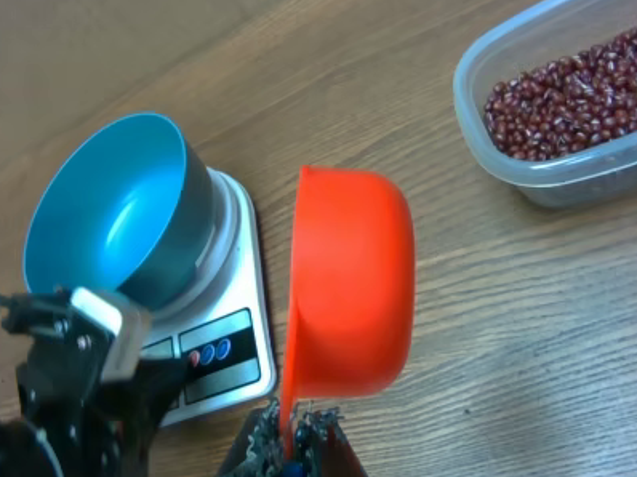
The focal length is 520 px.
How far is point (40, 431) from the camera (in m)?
0.29
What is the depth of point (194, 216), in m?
0.36
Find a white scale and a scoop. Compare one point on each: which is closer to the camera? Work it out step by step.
White scale: at (210, 325), depth ≈ 39.4 cm
Scoop: at (343, 304), depth ≈ 9.2 cm
Compare the depths: 9.2 < 39.4
Closer to the camera: scoop
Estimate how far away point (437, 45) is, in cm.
43.5
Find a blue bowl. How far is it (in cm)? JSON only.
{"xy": [122, 221], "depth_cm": 46.6}
